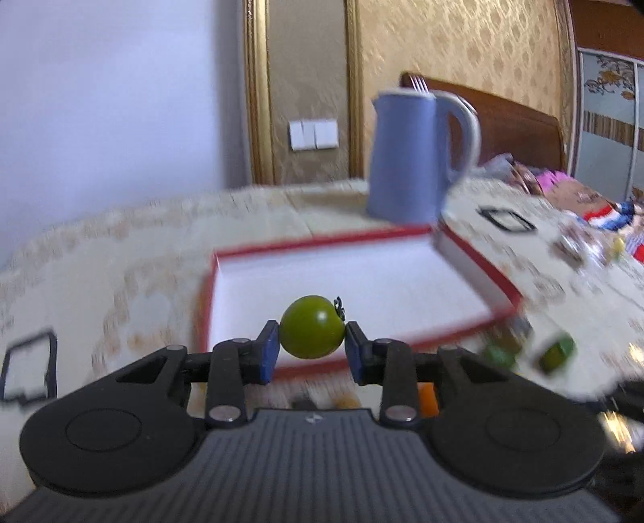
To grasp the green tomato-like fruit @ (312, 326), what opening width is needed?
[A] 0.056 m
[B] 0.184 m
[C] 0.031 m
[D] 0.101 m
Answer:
[C] 0.031 m
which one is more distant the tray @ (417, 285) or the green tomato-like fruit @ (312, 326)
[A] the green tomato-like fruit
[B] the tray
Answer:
[B] the tray
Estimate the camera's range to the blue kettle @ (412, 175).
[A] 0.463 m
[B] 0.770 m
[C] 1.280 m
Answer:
[A] 0.463 m
